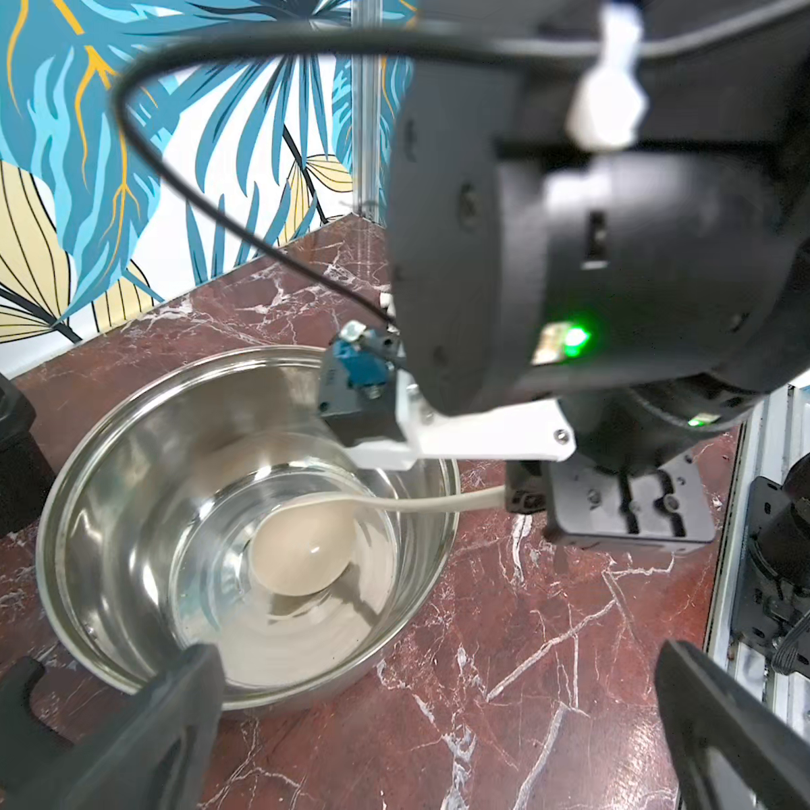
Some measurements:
Compared with the jaws, the cream ladle @ (302,553) is off to the left.
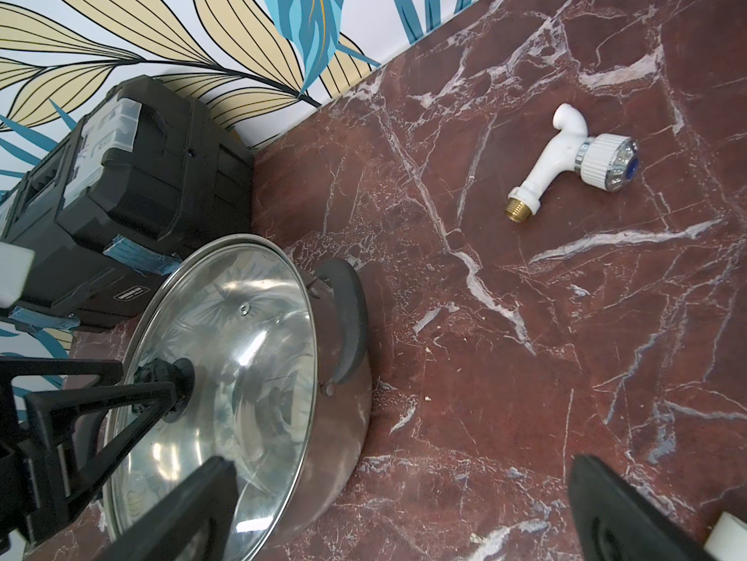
Compared with the jaws, the white tap @ (566,161) is off to the right.
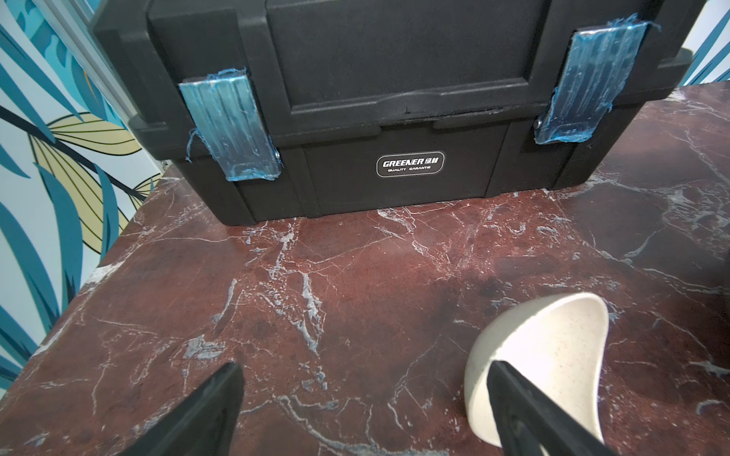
Compared with the jaws, the black toolbox @ (395,98) is off to the right.
